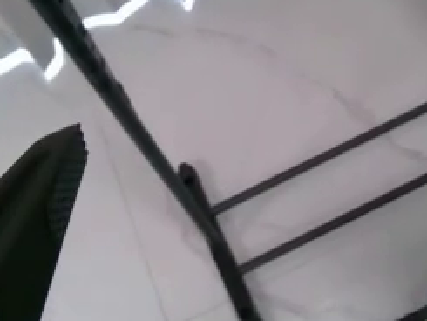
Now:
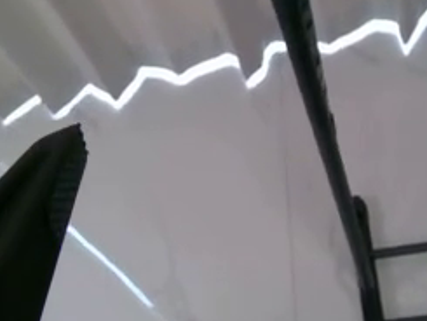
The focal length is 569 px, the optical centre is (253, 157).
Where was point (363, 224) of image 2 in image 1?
[194, 188]
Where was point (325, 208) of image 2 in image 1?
[154, 182]
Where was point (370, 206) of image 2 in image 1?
[198, 169]
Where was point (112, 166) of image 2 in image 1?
out of view
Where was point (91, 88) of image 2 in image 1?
out of view
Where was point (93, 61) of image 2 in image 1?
out of view
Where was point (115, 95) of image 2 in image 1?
out of view
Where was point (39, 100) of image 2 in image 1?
out of view
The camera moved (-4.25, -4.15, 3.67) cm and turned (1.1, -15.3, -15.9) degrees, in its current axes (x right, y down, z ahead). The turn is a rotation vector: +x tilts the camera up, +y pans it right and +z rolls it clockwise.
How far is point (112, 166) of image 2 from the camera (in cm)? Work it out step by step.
Same point in image 1: out of view, so can't triangulate
Estimated depth ≈ 140.7 cm
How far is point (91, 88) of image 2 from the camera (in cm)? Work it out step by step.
Same point in image 1: out of view, so can't triangulate
Estimated depth ≈ 155.3 cm
